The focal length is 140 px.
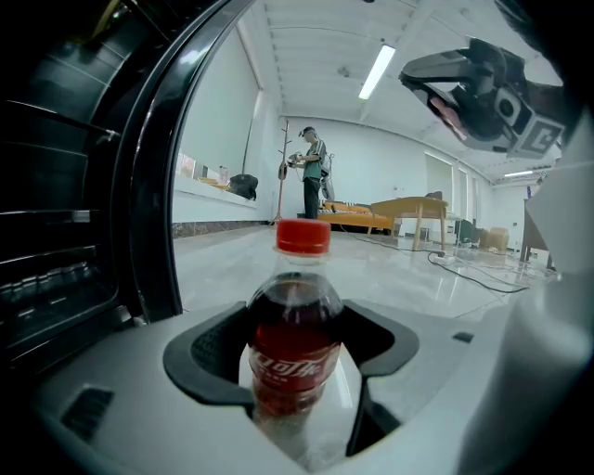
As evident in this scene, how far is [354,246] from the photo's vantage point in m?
1.009

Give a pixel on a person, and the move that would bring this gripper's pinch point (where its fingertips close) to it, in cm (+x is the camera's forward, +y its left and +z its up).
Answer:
(315, 172), offset (183.8, -28.3, 98.0)

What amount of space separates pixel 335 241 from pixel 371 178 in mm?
2669

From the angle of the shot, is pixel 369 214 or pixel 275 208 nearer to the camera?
pixel 369 214

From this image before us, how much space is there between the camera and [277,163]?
303.8 cm

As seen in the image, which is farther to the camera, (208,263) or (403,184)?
(403,184)

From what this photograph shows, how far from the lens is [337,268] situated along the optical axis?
49.5 cm

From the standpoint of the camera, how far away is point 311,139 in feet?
6.290

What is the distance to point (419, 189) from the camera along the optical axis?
2892 mm

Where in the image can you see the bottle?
(295, 348)

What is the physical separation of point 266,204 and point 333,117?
2.682 m

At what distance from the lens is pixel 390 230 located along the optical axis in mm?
2546

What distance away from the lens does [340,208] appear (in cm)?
285.2

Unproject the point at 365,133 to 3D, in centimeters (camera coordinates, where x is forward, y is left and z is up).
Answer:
(282.0, -174.2, 254.2)

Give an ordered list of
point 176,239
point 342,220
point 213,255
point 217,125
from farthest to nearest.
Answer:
point 342,220 → point 217,125 → point 176,239 → point 213,255

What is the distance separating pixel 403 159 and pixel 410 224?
171.2cm

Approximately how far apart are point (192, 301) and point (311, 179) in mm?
2027

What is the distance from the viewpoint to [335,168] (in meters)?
2.961

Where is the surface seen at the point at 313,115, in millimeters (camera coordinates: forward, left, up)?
(2724, -427, 2852)
